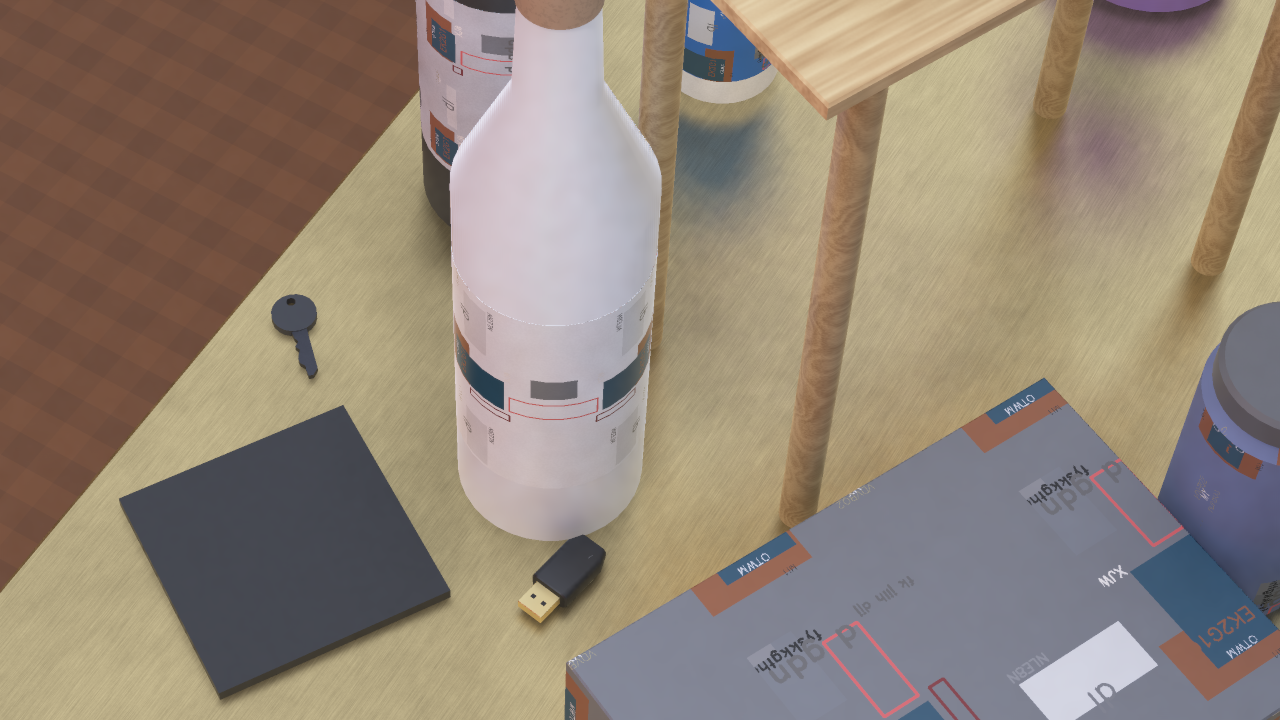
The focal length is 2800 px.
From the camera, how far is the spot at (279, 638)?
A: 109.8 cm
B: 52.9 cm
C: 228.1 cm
A
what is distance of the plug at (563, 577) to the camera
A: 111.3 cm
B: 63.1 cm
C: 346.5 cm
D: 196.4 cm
A
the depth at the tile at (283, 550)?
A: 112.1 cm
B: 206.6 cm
A
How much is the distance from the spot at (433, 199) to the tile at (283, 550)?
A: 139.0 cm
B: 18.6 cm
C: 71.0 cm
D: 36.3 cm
B
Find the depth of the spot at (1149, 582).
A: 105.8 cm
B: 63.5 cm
A
